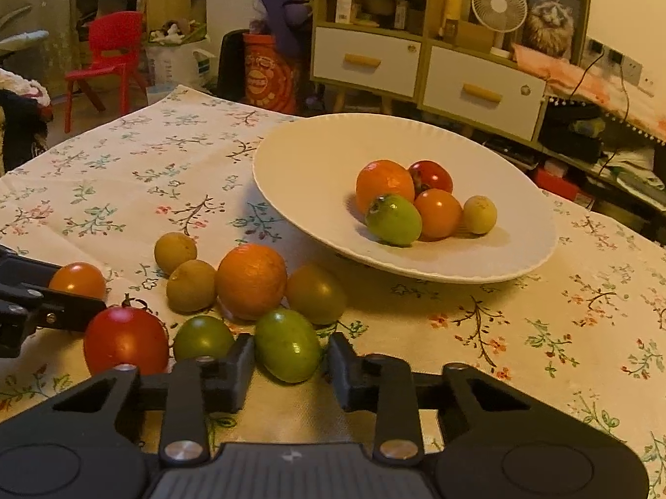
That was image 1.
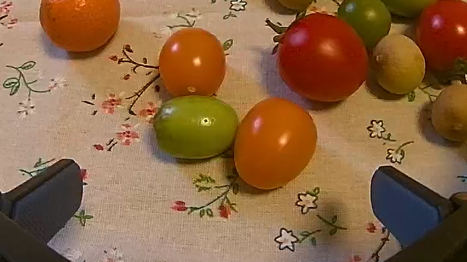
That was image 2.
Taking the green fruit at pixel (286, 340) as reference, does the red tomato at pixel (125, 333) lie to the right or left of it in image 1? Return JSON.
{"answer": "left"}
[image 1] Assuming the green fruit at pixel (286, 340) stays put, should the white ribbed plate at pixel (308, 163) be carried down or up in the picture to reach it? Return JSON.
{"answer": "down"}
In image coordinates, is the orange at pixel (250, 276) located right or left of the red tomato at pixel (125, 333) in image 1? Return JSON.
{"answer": "right"}
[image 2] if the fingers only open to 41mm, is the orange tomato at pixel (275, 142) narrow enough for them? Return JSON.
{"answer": true}
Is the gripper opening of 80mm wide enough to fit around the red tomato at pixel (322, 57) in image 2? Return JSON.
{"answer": true}
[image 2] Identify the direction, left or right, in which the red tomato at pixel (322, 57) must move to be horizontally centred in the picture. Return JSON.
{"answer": "left"}
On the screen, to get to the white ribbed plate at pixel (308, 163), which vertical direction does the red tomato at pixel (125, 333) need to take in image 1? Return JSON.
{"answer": "up"}
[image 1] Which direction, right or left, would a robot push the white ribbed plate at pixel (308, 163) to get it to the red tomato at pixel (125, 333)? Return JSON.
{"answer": "left"}
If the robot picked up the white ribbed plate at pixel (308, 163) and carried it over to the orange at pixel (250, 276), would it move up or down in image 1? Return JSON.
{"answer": "down"}
